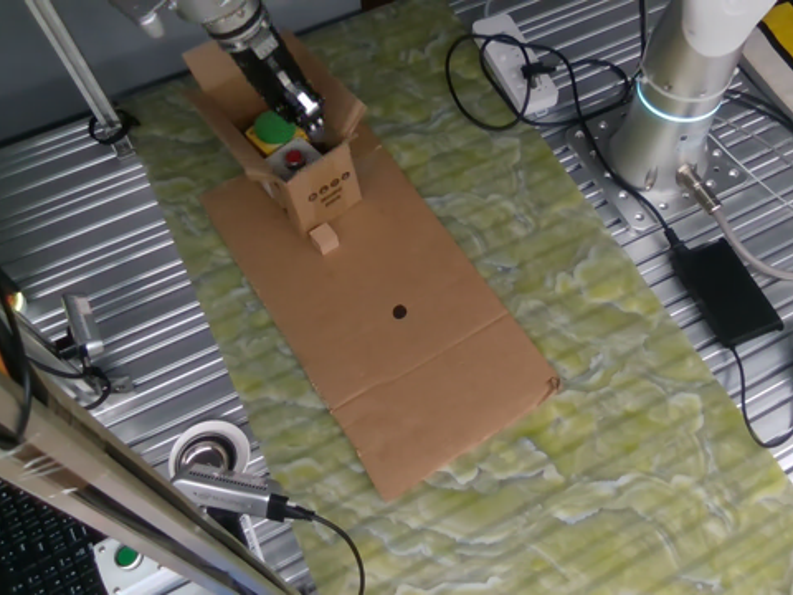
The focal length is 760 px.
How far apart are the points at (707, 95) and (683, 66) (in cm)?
6.6
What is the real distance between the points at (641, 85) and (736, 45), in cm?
15.3
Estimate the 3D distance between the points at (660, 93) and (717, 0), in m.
0.181
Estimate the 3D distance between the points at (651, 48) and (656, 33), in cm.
2.2
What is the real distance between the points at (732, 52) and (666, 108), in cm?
12.1
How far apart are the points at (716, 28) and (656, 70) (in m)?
0.117
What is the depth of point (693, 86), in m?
1.016
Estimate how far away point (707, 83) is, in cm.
101.2
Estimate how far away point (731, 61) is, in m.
0.992
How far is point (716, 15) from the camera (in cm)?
90.3
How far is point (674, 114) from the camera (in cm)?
106.9
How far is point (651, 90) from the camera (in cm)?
106.0
